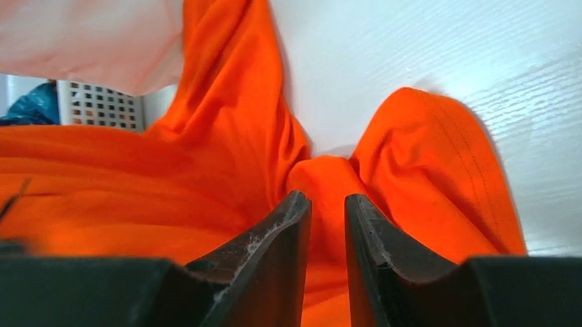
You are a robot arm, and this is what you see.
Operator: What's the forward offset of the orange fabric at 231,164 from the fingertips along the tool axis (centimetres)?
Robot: ~13.7 cm
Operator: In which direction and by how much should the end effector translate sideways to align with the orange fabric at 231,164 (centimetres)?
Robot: Left: 9.4 cm
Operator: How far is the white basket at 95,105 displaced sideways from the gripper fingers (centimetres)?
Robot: Left: 27.7 cm
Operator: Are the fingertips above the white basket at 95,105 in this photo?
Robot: No
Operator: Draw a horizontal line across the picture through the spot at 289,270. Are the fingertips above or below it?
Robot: Above
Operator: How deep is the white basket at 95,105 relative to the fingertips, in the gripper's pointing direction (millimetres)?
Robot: ~238 mm
